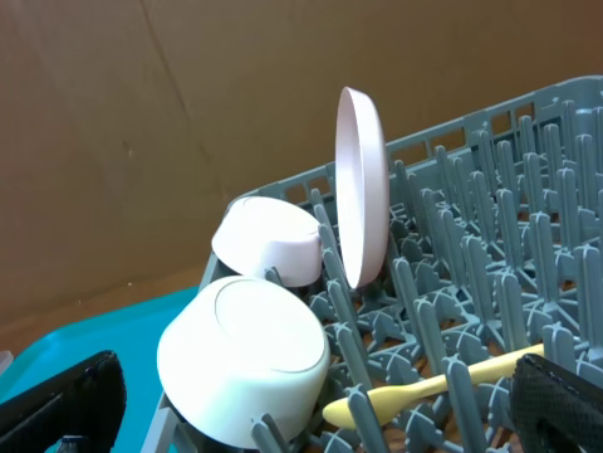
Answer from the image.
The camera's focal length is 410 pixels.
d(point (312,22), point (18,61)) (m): 0.385
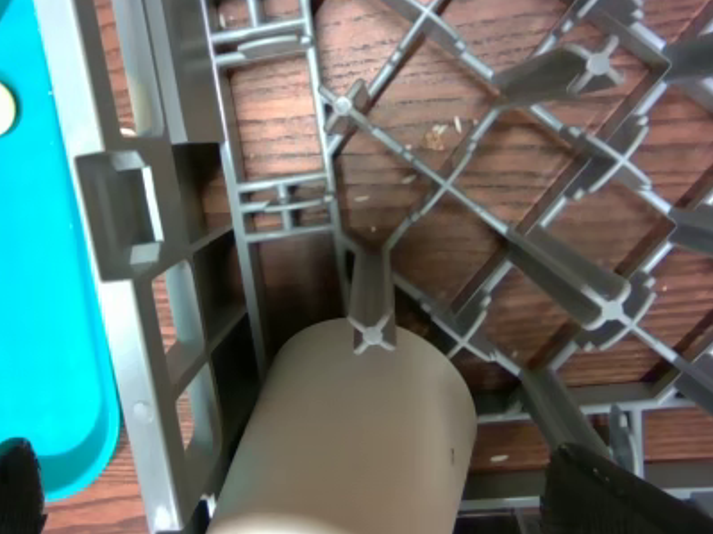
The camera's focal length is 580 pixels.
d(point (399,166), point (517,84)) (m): 0.065
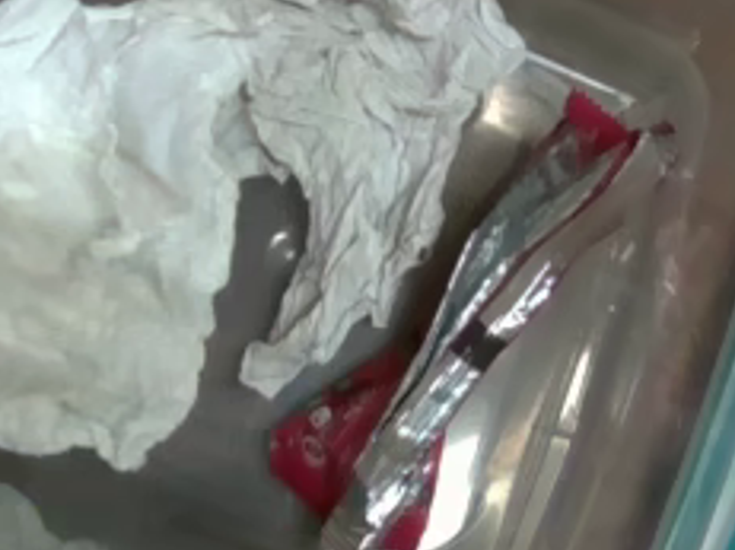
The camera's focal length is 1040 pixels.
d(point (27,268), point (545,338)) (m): 0.144
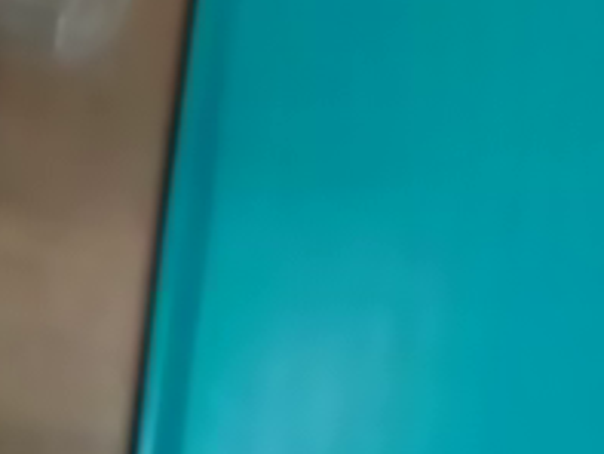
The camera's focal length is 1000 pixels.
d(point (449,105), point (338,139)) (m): 0.045
